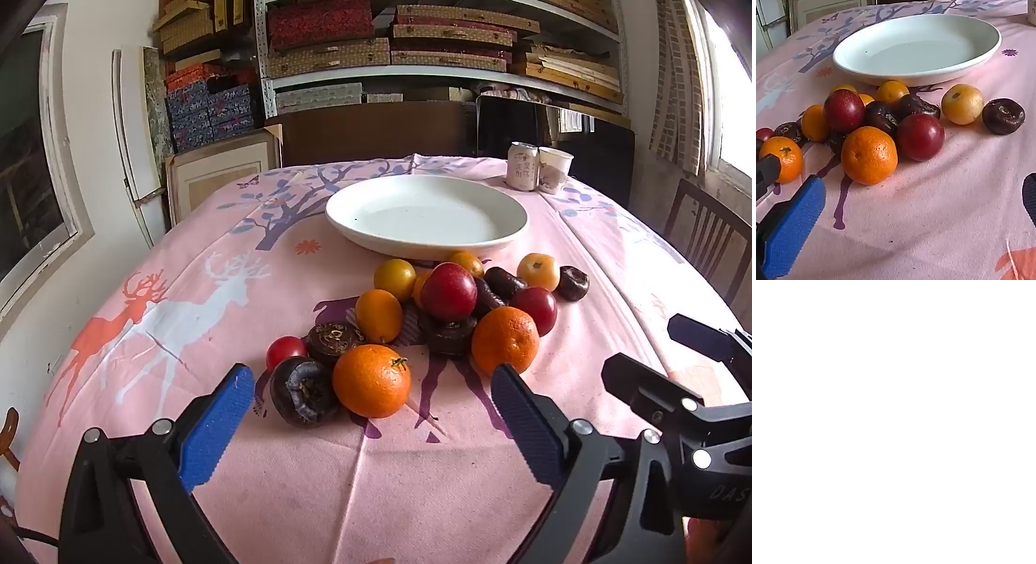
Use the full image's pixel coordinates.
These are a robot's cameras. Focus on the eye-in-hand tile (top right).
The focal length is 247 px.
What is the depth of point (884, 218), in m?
0.169
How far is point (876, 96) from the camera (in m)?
0.259
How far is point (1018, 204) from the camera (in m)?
0.160
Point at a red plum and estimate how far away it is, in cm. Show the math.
Pixel: (921, 136)
Edges: (896, 132), (943, 143)
Size in the image = sqrt((943 - 896)^2 + (143 - 132)^2) = 48 px
Actual size ≈ 4.0 cm
Depth = focal length * actual size / size in the image = 247 * 4.0 / 48 = 20.6 cm
